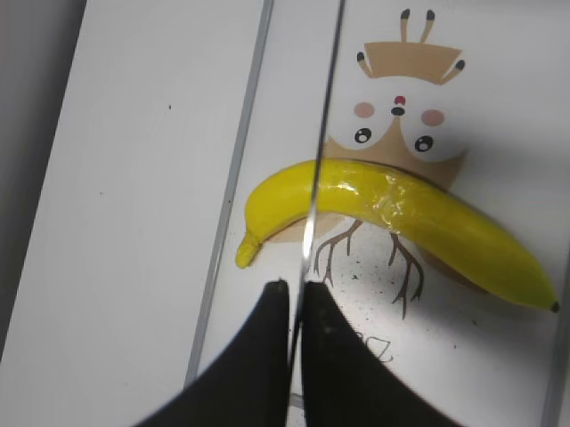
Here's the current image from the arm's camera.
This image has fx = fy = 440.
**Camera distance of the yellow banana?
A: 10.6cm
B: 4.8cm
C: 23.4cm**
C

